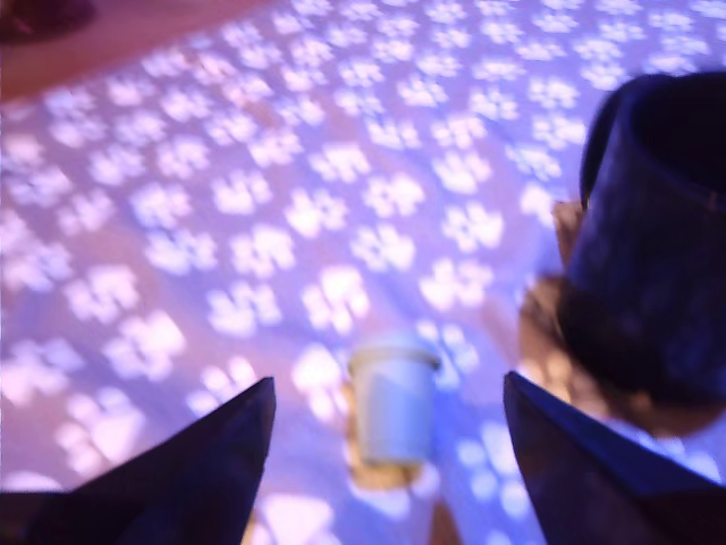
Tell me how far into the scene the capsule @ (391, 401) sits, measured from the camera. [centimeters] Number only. 17.6
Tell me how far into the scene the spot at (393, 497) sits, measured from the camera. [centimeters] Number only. 17.9
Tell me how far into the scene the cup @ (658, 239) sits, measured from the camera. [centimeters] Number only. 15.3
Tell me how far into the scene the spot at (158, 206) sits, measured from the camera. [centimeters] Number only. 29.1
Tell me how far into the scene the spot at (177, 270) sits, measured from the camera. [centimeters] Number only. 25.6
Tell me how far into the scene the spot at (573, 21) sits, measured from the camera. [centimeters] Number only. 40.7
